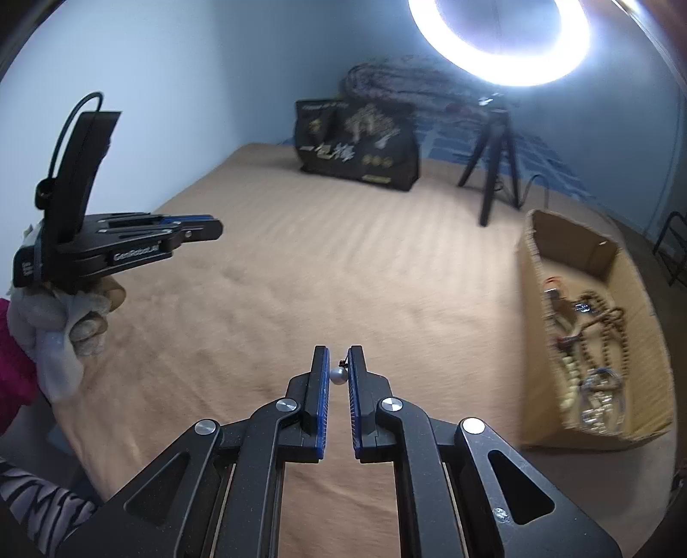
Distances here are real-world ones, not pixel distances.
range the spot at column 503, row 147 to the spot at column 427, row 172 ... 19 cm.
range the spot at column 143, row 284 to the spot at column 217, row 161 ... 42 cm.
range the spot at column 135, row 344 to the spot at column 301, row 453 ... 29 cm.
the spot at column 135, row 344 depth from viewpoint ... 24 cm.
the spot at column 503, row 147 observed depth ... 29 cm.
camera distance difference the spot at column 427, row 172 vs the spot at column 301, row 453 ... 40 cm.
